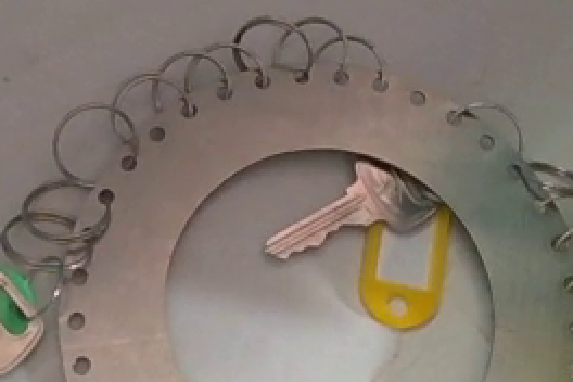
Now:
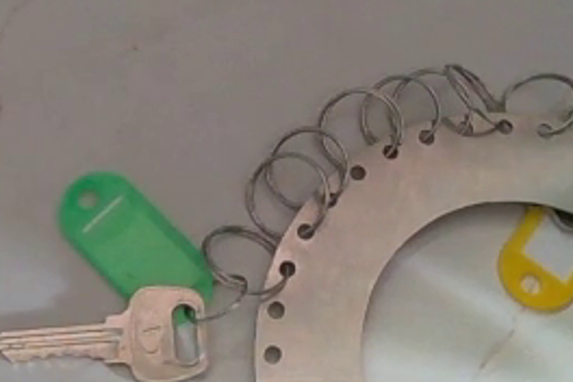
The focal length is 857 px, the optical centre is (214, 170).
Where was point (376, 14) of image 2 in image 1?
[257, 31]
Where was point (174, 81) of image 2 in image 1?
[49, 113]
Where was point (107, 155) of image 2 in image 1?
out of view
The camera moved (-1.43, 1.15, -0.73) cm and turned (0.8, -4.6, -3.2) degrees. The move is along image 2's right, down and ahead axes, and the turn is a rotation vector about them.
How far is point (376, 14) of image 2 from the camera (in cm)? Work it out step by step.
In image 1: (257, 31)
Lens distortion: small
With the camera's turn undone = (257, 31) rotated by (-0.8, 4.6, 3.2) degrees = (334, 47)
Parallax in x = 334 - 376 = -42 px
Pixels from centre = 334 - 214 = 120 px
Depth = (focal length * move right - pixels from centre * move ahead) / parallax = (857 * (-1.43) - 120 * (-0.73)) / (-42) = (-1225.51 - (-87.6)) / (-42) = -1137.91 / (-42) = 27.1 cm
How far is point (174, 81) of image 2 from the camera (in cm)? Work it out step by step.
In image 1: (49, 113)
Lens distortion: small
With the camera's turn undone = (49, 113) rotated by (-0.8, 4.6, 3.2) degrees = (123, 119)
Parallax in x = 123 - 174 = -51 px
Pixels from centre = 123 - 214 = -91 px
Depth = (focal length * move right - pixels from centre * move ahead) / parallax = (857 * (-1.43) - (-91) * (-0.73)) / (-51) = (-1225.51 - 66.43) / (-51) = -1291.94 / (-51) = 25.3 cm
